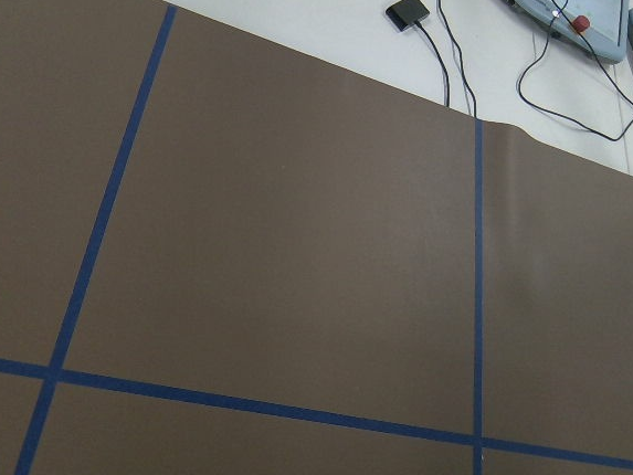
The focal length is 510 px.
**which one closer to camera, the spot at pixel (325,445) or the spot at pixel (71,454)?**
the spot at pixel (71,454)

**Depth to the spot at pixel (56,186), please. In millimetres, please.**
459 millimetres

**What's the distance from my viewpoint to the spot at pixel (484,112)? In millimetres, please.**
834 millimetres

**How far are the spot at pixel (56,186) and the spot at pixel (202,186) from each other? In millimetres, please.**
129 millimetres

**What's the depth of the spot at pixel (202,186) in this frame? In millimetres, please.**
507 millimetres

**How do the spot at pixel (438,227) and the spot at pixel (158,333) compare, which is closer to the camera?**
the spot at pixel (158,333)

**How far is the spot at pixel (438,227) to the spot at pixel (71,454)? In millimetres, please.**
424 millimetres

